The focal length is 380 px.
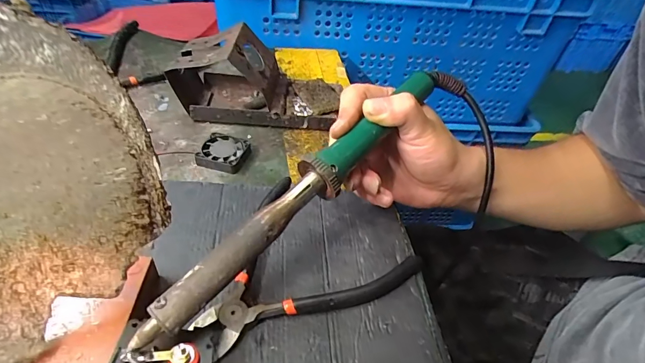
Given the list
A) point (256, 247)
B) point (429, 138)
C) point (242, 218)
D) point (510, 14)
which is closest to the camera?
point (256, 247)

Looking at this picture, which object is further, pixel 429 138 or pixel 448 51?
pixel 448 51

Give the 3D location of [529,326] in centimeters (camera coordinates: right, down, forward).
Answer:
(20.8, 14.6, 38.6)

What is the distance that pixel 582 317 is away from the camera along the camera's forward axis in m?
0.34

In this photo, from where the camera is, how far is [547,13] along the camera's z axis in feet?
1.79

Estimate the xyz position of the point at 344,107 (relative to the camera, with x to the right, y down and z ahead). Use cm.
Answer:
(1.6, -5.3, 27.5)

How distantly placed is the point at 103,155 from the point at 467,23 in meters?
0.54

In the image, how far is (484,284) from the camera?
0.41m

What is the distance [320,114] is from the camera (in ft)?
1.32

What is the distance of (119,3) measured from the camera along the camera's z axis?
62.42 inches

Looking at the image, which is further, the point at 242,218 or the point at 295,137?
the point at 295,137

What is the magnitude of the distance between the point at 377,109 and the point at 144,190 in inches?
6.03

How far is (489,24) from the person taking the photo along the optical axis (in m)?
0.57

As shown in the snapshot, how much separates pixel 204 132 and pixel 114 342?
0.745 ft

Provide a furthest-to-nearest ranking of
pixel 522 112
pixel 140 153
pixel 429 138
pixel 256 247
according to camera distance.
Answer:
pixel 522 112 > pixel 429 138 > pixel 256 247 > pixel 140 153

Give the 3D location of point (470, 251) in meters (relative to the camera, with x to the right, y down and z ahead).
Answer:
(0.167, 0.079, 0.434)

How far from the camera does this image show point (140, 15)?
1.60 m

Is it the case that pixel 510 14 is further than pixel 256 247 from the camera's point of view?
Yes

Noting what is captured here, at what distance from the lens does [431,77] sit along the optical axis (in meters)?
0.29

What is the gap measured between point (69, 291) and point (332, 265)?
16.4cm

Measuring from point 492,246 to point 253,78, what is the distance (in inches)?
12.45

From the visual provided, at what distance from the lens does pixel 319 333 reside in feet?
0.81

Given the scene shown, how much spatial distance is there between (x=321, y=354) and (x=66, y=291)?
148mm
